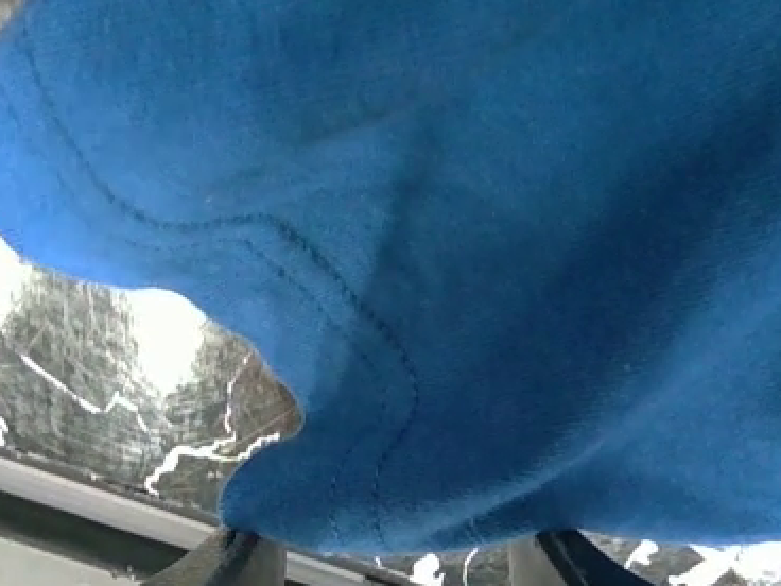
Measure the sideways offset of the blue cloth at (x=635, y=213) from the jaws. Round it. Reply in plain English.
With respect to the gripper tips, the lateral displacement of the blue cloth is 3 cm to the right.
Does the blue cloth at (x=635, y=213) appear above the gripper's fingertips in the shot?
Yes.
